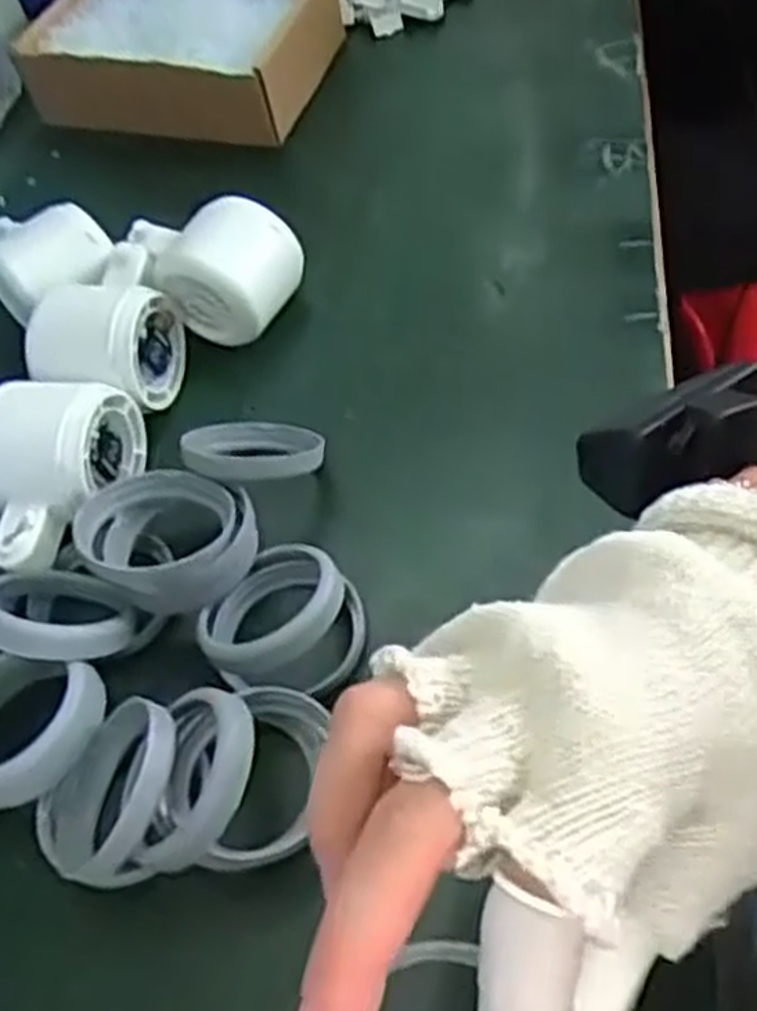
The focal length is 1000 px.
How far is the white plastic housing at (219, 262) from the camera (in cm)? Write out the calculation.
Edges: (279, 216), (183, 323)
Actual size ≈ 7.1 cm
Apparent size = √((279 - 183)² + (323 - 216)²) = 144 px
Depth = focal length × actual size / apparent size = 1000 × 7.1 / 144 = 49.3 cm
